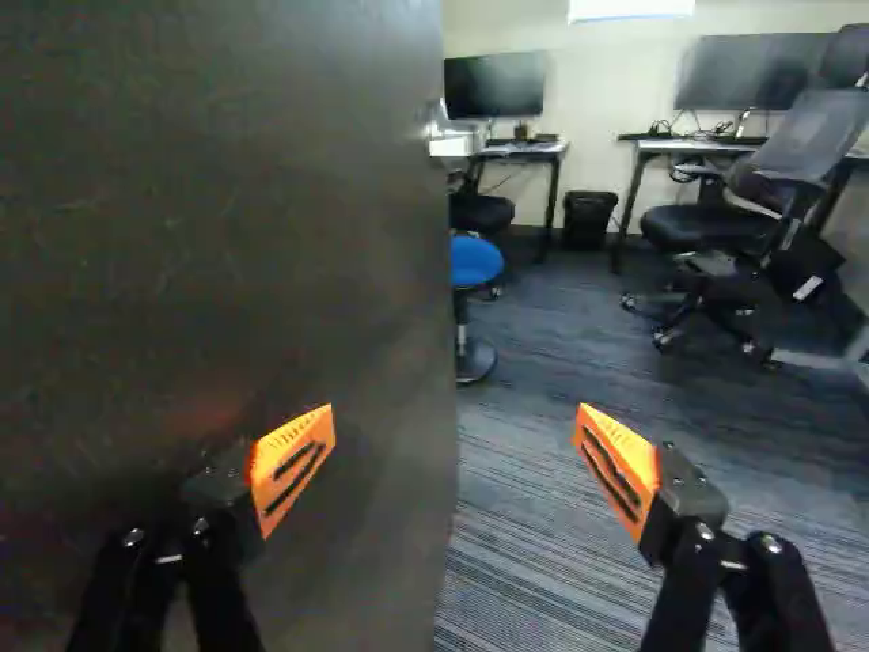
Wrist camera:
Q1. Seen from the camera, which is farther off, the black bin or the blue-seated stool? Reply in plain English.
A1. The black bin is farther.

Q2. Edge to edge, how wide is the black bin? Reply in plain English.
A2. 0.33 m, roughly.

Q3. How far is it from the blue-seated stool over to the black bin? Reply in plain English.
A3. They're about 1.75 m apart.

